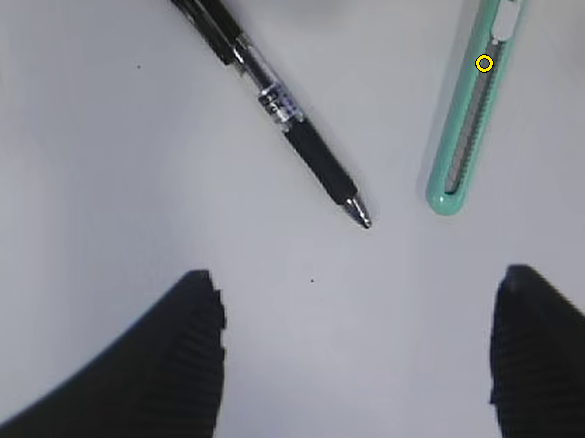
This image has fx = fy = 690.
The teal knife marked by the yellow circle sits 0.19 m from the gripper's fingertips.
